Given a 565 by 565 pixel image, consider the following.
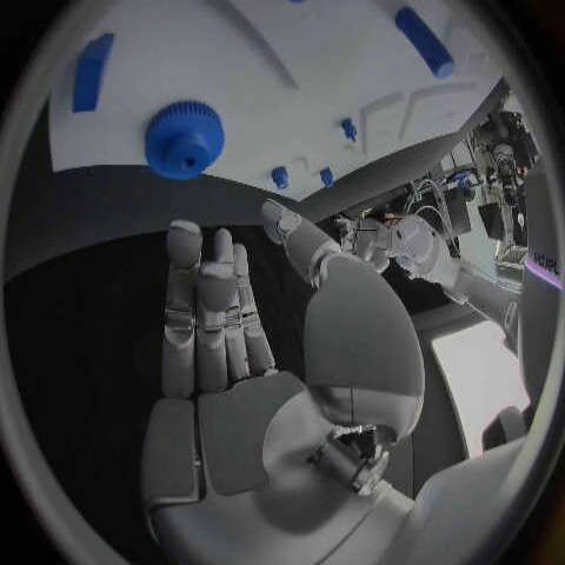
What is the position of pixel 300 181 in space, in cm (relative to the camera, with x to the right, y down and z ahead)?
(4.0, -14.2, 26.0)

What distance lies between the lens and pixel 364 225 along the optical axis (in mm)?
317

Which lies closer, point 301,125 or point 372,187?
point 301,125

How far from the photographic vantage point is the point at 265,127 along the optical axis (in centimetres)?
12.0

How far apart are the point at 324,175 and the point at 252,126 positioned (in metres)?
0.162

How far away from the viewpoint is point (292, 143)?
6.05 inches

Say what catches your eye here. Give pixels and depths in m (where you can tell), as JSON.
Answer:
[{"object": "blue gear", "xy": [185, 138], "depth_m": 0.076}, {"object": "board", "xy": [294, 48]}]

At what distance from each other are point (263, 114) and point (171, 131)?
7.5cm

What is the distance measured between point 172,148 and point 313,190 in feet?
0.973

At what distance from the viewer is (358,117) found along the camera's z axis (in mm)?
128

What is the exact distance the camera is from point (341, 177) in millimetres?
306

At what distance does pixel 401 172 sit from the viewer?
0.353 m

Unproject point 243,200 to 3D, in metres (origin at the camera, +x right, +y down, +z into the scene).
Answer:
(-0.061, -0.113, 0.260)

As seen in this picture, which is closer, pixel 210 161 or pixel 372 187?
pixel 210 161

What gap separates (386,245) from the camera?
0.284 metres

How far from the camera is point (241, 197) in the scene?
246 millimetres

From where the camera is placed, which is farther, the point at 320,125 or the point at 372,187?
the point at 372,187
